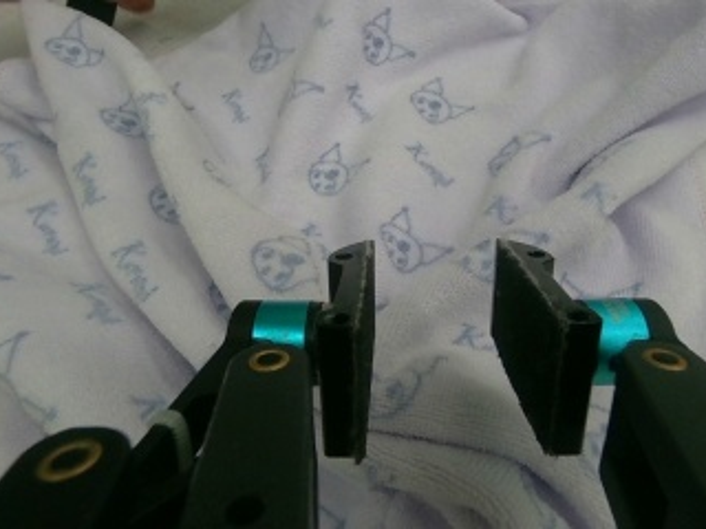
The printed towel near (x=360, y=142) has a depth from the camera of 19.1 centimeters.
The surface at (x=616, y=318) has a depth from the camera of 7.5 centimeters.
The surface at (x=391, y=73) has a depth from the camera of 20.6 centimeters.
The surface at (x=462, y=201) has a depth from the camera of 17.3 centimeters.
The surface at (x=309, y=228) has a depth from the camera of 17.3 centimeters.
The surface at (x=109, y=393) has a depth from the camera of 13.2 centimeters.
